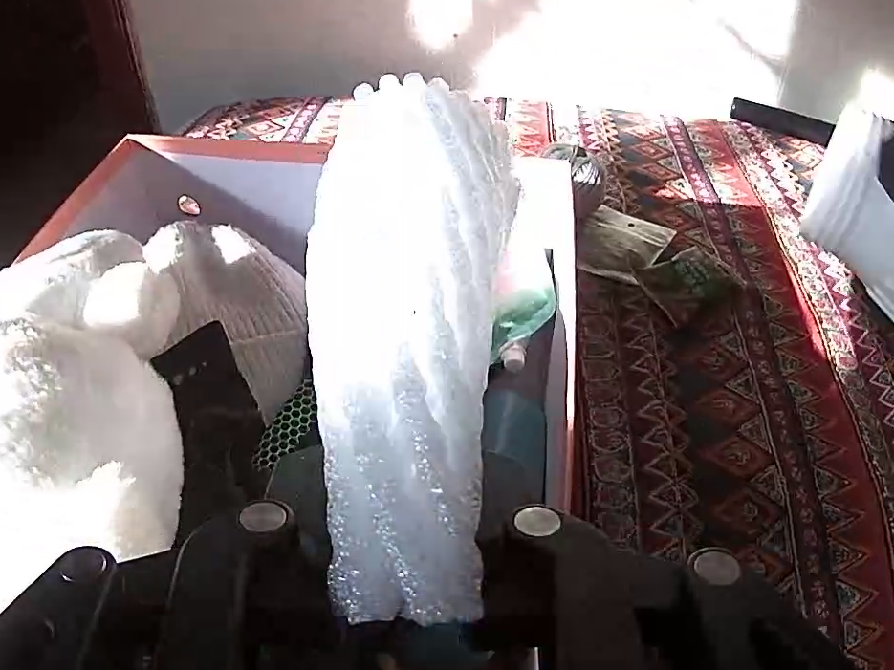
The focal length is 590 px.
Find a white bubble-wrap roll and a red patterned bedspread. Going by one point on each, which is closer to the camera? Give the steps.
White bubble-wrap roll: at (411, 333), depth ≈ 9.9 cm
Red patterned bedspread: at (827, 466), depth ≈ 29.8 cm
Depths: 9.9 < 29.8
Closer to the camera: white bubble-wrap roll
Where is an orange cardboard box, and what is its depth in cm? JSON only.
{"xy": [564, 333], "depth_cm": 25.4}
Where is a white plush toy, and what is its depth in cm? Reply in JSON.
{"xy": [14, 399], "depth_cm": 14.2}
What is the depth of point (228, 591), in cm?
6.4
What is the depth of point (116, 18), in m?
0.777
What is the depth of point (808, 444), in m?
0.314
